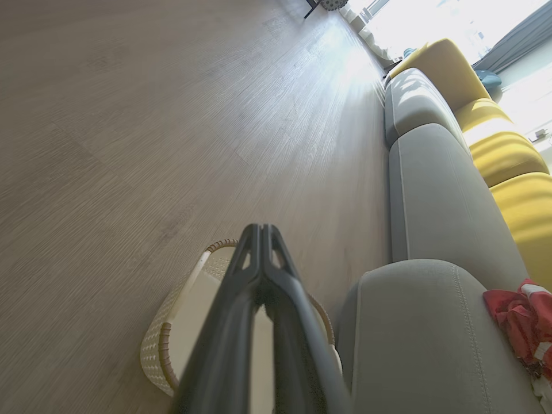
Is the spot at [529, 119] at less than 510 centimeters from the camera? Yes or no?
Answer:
yes
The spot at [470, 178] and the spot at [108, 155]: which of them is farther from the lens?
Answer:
spot at [470, 178]
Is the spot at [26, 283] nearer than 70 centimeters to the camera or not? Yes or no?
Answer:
yes
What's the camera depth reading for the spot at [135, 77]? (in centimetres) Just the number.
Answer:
68.8
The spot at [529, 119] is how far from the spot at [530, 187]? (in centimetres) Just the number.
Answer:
126.9
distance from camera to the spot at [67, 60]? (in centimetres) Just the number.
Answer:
57.7
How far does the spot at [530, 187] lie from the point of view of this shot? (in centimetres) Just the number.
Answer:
152.6
